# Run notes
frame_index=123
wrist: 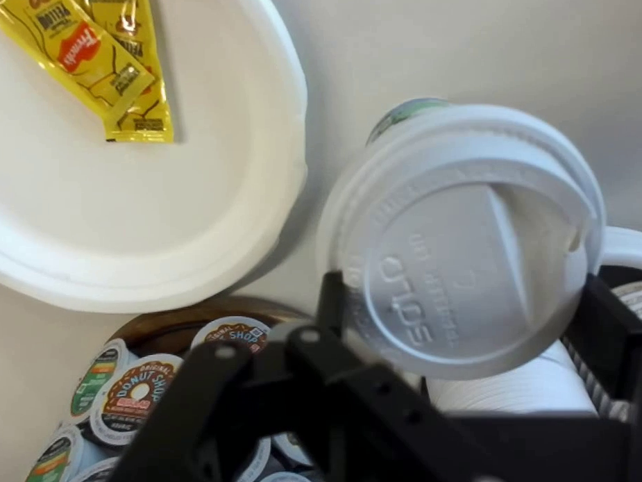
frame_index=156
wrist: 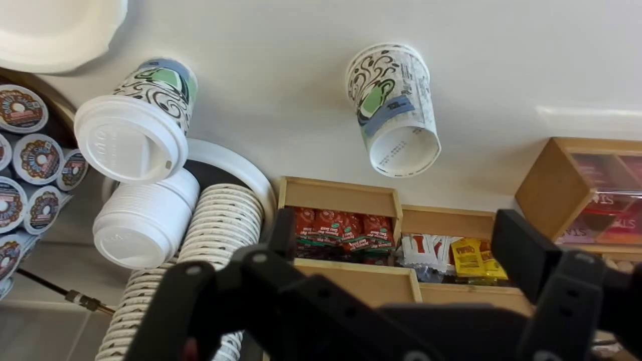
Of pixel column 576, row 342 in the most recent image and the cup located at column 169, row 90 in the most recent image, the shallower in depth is pixel column 576, row 342 in the most recent image.
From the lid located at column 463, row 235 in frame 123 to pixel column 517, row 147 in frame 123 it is 2.9 cm.
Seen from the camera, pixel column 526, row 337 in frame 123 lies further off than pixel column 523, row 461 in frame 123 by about 7.7 cm.
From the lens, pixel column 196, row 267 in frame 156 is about 10.7 cm away.
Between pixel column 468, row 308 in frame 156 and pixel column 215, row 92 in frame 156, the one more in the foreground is pixel column 468, row 308 in frame 156.
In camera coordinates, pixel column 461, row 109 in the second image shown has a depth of 43.0 cm.
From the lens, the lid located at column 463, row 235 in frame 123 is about 14.4 cm away.
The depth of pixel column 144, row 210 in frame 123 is 30.4 cm.
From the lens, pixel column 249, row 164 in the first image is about 28.8 cm away.
